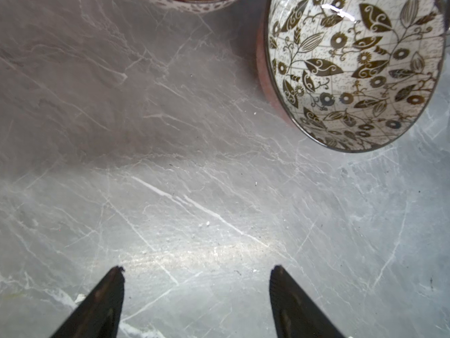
Looking across the image horizontally, which side of the gripper fingers is the leaf-patterned bowl located at (353, 31) on?
A: right
B: left
A: right

Quick check: if the gripper pushes 7.9cm straight ahead, do the fingertips stop short of the leaf-patterned bowl located at (353, 31)?
A: No
B: Yes
B: Yes

The gripper should line up with the leaf-patterned bowl located at (353, 31). Does that mean moving down or up in the image?
A: up
B: down
A: up

